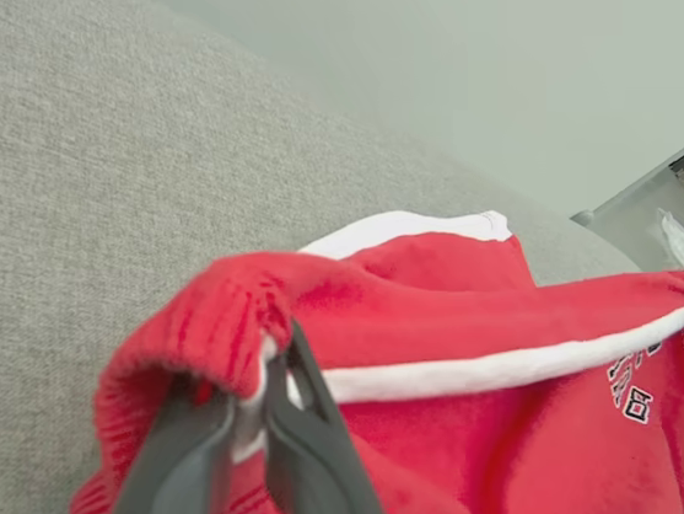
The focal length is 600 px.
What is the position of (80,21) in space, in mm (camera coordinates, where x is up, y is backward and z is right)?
(96, -234, -105)

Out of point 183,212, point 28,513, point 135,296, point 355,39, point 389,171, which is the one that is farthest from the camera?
point 355,39

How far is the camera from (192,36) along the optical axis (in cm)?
29.8

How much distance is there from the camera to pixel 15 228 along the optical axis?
14.9 cm

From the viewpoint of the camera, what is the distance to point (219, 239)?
0.665 ft

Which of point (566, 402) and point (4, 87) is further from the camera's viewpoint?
point (566, 402)

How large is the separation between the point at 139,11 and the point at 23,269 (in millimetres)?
180

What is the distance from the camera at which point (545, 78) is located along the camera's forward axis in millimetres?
893

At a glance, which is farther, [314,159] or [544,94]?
[544,94]

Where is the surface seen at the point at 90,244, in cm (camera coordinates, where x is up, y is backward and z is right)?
(0.4, -16.3, -7.1)

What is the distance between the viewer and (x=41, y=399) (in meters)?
0.127

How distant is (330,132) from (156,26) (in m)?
0.104

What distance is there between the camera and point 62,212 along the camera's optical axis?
0.163 meters

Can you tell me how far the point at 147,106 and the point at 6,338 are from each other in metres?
0.122

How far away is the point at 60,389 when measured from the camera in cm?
13.2

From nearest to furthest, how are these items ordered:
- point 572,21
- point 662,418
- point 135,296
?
point 135,296, point 662,418, point 572,21

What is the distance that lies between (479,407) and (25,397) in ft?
0.482

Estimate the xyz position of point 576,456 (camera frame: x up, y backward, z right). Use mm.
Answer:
(-73, -233, 85)

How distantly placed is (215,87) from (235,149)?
4.5 cm

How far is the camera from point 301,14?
2.276 feet

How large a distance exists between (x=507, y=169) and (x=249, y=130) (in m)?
0.824

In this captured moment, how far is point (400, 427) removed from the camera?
18.3cm

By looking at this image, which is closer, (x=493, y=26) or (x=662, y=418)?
(x=662, y=418)
